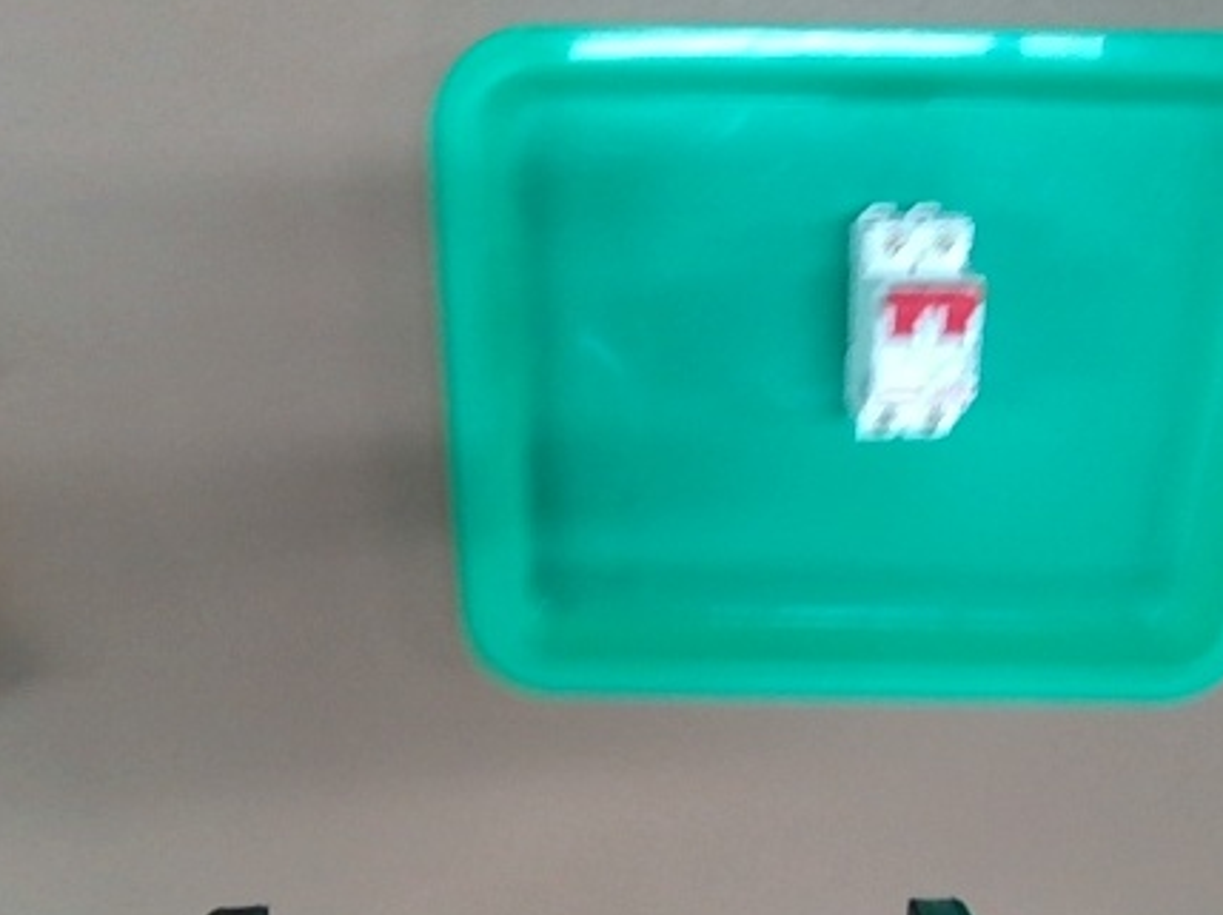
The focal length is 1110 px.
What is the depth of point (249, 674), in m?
0.506
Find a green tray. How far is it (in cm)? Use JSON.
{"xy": [600, 608], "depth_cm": 48.7}
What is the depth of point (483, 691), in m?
0.507
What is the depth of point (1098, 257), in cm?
42.6
